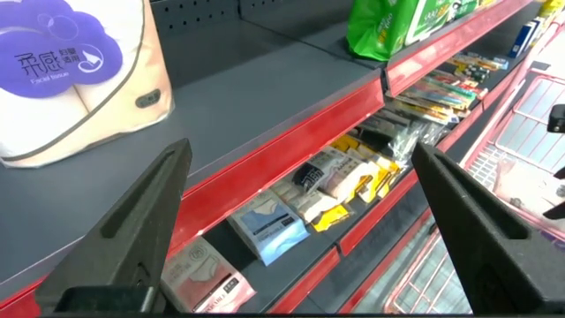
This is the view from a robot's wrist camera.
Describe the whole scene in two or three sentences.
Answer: The view looks along store-style shelving with dark grey boards and red front edges, tilted in the frame, with two dark gripper fingers in the foreground. The upper shelf has a large pack at the left and a green package further along, while the lower one holds rows of small boxes and packets. Wire basket-like racks are visible at the right.
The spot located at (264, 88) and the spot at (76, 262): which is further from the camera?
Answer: the spot located at (264, 88)
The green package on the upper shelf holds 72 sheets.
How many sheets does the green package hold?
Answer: The green package holds 72 sheets.
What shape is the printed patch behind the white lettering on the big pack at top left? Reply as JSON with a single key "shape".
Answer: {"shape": "cloud-like with rounded lobes"}
